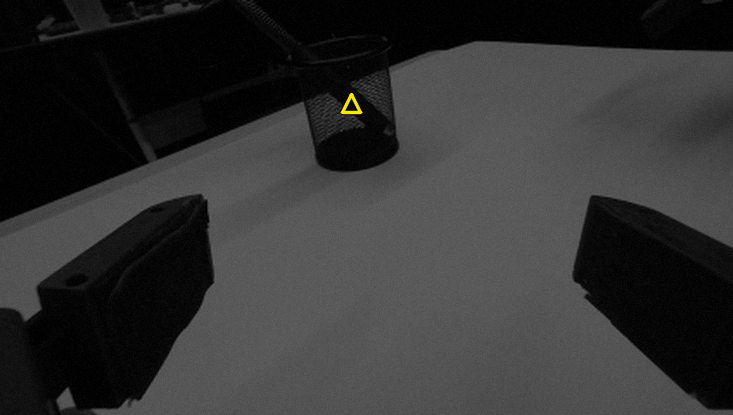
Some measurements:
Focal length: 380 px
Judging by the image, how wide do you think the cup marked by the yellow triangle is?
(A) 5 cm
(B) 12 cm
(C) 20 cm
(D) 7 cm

D

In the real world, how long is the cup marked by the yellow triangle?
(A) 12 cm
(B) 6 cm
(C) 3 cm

A

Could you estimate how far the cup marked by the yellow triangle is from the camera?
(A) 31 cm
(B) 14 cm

A

